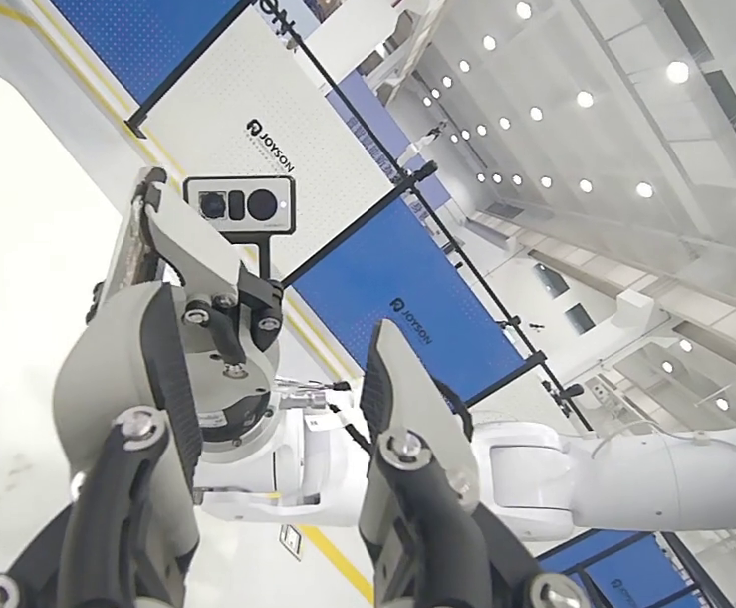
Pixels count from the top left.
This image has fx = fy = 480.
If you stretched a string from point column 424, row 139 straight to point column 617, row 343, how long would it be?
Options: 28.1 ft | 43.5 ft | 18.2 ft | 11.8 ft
11.8 ft
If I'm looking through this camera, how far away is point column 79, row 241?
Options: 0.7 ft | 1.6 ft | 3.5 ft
1.6 ft
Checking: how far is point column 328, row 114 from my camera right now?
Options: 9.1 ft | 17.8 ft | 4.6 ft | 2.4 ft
9.1 ft
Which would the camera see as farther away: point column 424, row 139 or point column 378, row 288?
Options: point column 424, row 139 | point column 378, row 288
point column 424, row 139
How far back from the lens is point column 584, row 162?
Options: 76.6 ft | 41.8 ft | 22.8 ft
22.8 ft
